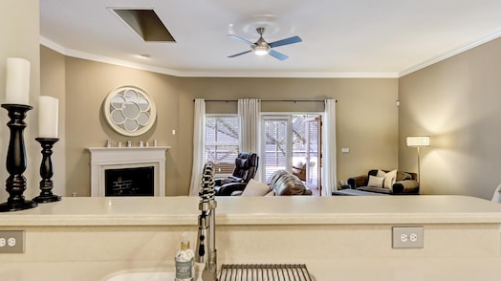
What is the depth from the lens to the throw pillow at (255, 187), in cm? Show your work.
Opposite edges: (242, 191), (270, 191)
True size parallel to the image plane ≈ 34.1 cm
Size in pixels = 270 − 242 = 28 px
Focal length ≈ 270 px
Distance from the camera = focal length × true size / size in pixels = 270 × 34.1 / 28 = 328.8 cm
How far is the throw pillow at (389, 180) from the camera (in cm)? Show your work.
Opposite edges: (393, 169), (390, 189)
True size parallel to the image plane ≈ 37.6 cm
Size in pixels = √((393 − 390)² + (189 − 169)²) = 20 px
Distance from the camera = focal length × true size / size in pixels = 270 × 37.6 / 20 = 507.6 cm
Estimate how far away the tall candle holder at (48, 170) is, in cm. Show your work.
Opposite edges: (47, 137), (46, 203)
True size parallel to the image plane ≈ 30.4 cm
Size in pixels = √((47 − 46)² + (203 − 137)²) = 66 px
Distance from the camera = focal length × true size / size in pixels = 270 × 30.4 / 66 = 124.4 cm
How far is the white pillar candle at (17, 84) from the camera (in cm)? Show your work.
Opposite edges: (17, 57), (16, 104)
True size parallel to the image plane ≈ 18.6 cm
Size in pixels = √((17 − 16)² + (104 − 57)²) = 47 px
Distance from the camera = focal length × true size / size in pixels = 270 × 18.6 / 47 = 106.9 cm
